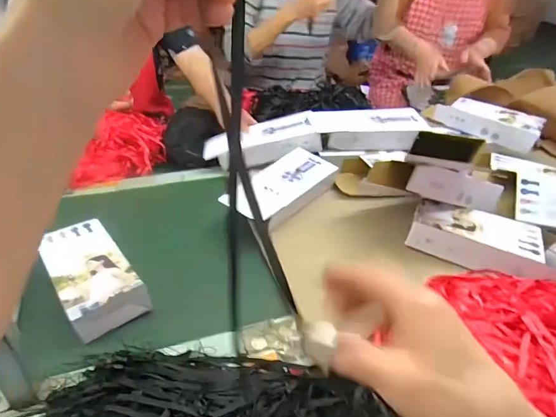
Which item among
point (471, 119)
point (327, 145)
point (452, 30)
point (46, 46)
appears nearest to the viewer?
point (46, 46)

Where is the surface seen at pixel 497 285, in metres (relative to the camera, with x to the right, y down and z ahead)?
(0.297, 0.105, 0.546)

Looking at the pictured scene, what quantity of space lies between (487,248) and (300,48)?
868 mm

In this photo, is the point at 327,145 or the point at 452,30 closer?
the point at 327,145

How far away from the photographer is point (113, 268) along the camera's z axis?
0.523 metres

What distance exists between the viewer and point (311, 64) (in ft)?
4.161

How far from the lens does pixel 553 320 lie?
48.5 centimetres

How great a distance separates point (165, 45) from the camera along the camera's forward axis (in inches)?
42.19

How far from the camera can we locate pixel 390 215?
731 mm

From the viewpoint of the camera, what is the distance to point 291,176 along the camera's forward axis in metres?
0.745

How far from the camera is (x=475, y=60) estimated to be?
1.326m

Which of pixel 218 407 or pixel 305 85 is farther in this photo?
pixel 305 85

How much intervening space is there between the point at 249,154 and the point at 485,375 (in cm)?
70.5

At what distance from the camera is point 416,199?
695 millimetres

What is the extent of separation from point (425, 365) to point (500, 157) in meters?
0.875

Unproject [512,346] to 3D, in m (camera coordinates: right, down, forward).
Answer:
(0.265, 0.156, 0.457)

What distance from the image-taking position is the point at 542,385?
420 millimetres

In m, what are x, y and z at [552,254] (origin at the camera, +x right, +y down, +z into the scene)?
(0.421, 0.070, 0.625)

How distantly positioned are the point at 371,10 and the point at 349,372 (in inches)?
48.42

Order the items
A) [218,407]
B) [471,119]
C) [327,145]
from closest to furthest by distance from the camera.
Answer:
[218,407]
[327,145]
[471,119]

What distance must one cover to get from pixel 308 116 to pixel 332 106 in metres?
0.240

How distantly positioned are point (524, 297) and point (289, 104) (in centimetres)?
73.1

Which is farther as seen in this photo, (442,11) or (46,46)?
(442,11)
